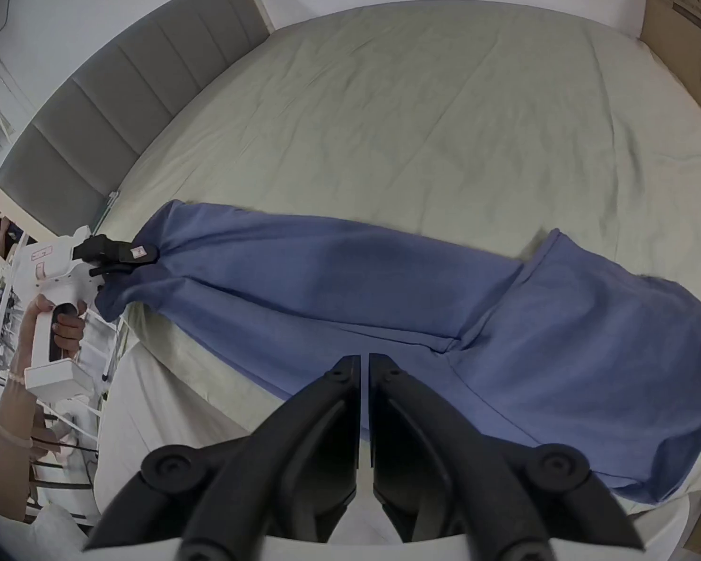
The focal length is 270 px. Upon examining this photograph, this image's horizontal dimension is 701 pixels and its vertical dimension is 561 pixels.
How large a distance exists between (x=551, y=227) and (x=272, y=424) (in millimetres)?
245

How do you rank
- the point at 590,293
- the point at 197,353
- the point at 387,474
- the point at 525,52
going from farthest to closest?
the point at 525,52 → the point at 197,353 → the point at 590,293 → the point at 387,474

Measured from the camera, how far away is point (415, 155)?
0.258m

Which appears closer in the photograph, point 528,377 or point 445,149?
point 528,377

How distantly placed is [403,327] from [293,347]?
0.290 feet

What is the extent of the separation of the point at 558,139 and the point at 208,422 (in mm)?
481

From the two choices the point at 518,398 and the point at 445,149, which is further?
the point at 445,149

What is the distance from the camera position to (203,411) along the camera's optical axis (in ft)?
0.757

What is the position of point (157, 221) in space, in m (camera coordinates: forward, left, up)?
(0.332, 0.293, 0.080)

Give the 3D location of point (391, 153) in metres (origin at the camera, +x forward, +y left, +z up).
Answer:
(0.269, -0.044, 0.138)

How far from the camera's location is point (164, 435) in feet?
0.736

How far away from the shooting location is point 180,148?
1.520 feet

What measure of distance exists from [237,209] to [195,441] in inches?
10.48

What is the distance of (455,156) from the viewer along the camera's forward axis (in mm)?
244

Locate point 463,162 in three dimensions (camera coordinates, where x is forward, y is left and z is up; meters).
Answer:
(0.238, -0.114, 0.118)

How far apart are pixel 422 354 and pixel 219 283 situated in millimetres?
211

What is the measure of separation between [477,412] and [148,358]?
0.356 metres

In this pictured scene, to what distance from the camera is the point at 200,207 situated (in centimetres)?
31.7

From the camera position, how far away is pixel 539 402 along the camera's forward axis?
5.60 inches

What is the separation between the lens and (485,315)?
6.79 inches

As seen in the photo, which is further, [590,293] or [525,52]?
[525,52]

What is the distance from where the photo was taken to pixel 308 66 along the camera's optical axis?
44.0 cm

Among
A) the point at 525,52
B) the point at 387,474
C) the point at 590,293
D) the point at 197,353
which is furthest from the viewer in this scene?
the point at 525,52
